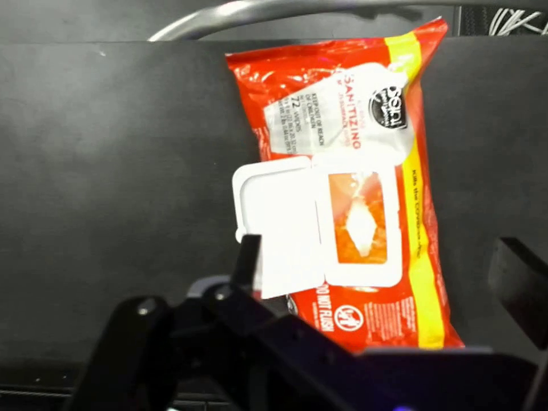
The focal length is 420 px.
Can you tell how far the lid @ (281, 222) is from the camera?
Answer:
~335 millimetres
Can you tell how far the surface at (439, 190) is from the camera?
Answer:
~379 millimetres
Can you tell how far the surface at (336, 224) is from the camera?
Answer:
~334 millimetres
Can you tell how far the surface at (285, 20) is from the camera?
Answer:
~358 millimetres
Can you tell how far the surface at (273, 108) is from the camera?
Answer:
~321 millimetres
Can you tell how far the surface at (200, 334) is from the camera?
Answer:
~111 millimetres
